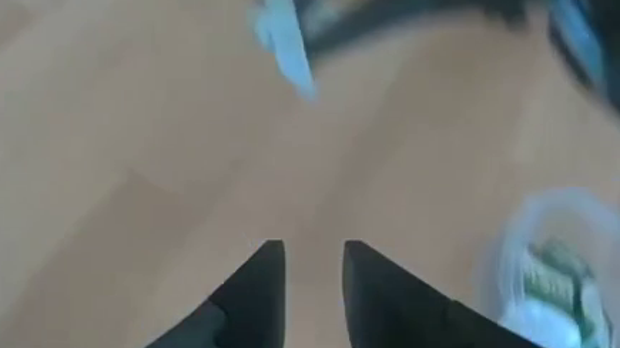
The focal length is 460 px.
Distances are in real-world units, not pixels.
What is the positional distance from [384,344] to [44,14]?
0.845 ft

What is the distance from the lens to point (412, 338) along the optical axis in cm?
7.1

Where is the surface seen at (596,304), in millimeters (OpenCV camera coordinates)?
(167, 77, 281)

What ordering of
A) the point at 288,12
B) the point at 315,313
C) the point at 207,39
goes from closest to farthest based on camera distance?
the point at 288,12
the point at 315,313
the point at 207,39

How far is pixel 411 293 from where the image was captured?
80 mm

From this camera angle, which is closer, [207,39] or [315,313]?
[315,313]

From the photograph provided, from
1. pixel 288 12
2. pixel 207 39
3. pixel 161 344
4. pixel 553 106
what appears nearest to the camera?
pixel 161 344

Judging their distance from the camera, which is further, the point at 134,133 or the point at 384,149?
the point at 384,149

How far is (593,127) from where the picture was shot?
37.9 centimetres

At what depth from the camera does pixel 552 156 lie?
1.143 ft

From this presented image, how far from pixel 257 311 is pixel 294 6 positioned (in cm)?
12.3

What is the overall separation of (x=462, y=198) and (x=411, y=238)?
5.0 centimetres

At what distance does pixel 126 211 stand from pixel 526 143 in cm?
27.5

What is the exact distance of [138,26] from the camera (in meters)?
0.266

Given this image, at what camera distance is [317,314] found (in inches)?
9.34

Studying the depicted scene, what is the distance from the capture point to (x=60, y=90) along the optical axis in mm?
233

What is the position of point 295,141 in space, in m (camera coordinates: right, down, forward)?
(-0.009, -0.018, 0.274)

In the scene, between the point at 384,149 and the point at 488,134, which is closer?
the point at 384,149

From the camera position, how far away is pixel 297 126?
10.97 inches

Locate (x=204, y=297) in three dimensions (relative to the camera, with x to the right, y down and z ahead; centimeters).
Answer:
(-5.1, 6.0, 21.9)

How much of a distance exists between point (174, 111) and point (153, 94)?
0.015 meters

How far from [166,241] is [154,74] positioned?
0.317 ft

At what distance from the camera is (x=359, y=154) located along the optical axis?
11.31 inches
